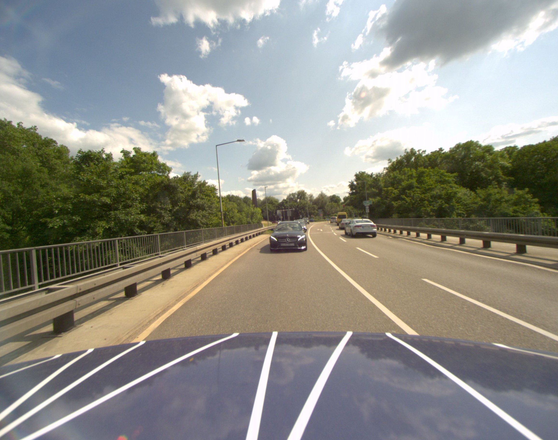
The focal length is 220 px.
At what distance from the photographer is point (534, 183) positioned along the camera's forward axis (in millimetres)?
44397

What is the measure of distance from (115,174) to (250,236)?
10878mm

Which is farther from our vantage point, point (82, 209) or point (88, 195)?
point (88, 195)

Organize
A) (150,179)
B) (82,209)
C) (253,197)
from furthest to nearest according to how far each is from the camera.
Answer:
1. (253,197)
2. (150,179)
3. (82,209)

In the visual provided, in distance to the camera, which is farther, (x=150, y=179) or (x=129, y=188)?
(x=150, y=179)

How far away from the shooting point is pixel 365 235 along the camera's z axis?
51.8 feet

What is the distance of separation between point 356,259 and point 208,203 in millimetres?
16780

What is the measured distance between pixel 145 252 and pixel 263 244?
31.0 ft

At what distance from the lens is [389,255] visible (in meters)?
9.68

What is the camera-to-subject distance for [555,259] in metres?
7.01

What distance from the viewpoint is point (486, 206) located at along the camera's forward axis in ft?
110

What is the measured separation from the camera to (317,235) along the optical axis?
21.3 metres

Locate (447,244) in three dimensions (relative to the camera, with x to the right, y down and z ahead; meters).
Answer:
(8.55, 1.25, 11.34)

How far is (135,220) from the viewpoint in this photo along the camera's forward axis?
562 inches

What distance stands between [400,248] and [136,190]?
18.5 meters

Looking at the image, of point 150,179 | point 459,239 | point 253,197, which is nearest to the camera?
point 459,239

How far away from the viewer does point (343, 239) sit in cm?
1695

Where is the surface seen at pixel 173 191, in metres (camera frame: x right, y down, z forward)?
(-8.47, -2.24, 17.56)

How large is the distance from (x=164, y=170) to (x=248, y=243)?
1400cm

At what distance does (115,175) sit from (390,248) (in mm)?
18305

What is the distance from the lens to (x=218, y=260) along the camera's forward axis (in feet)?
29.3

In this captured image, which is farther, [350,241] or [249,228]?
[249,228]

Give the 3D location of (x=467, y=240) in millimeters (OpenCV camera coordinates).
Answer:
(7981, 891, 9450)
